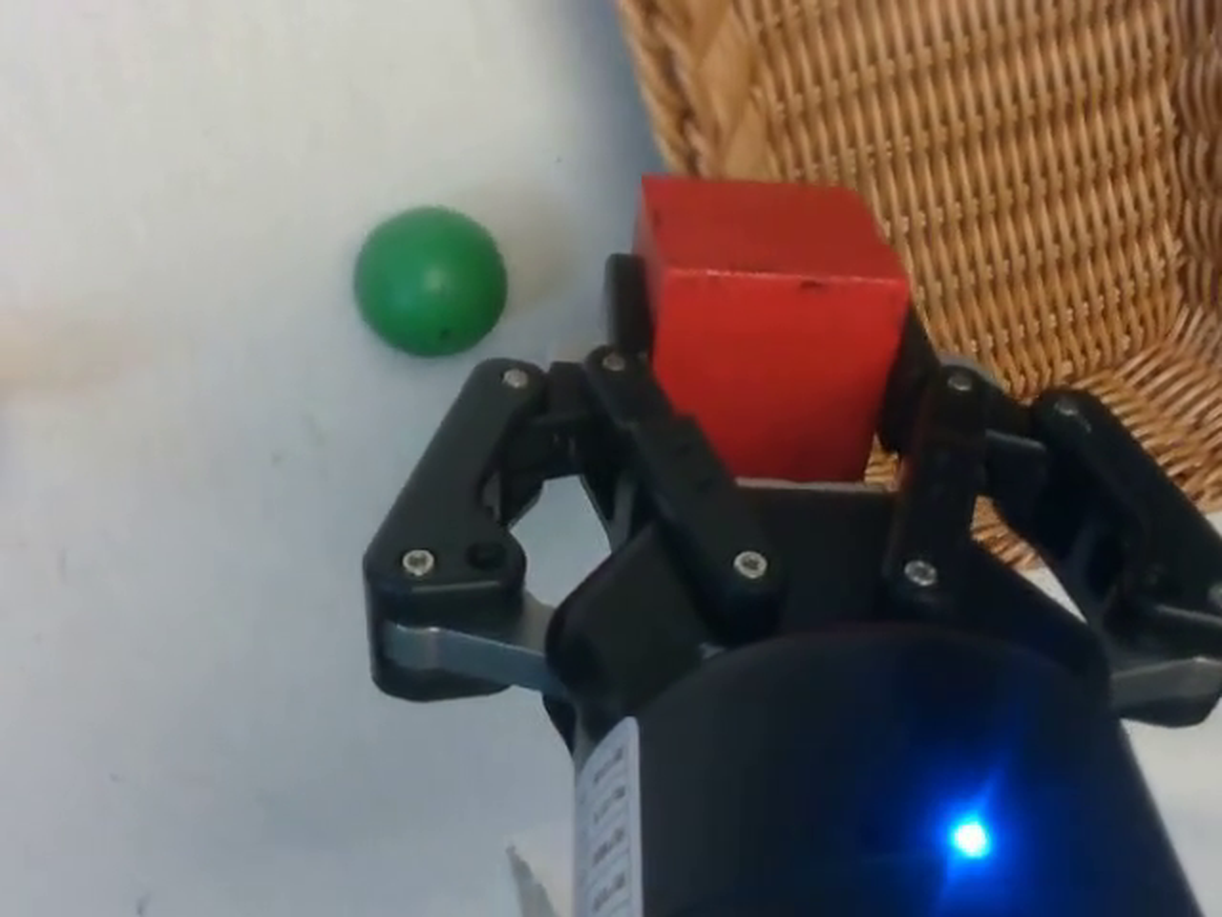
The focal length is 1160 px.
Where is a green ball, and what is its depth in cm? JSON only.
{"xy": [430, 281], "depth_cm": 32.2}
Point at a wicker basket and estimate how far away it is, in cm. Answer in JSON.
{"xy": [1028, 144], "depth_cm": 35.6}
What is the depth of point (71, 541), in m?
0.393
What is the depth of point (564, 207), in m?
0.358
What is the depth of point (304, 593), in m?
0.418
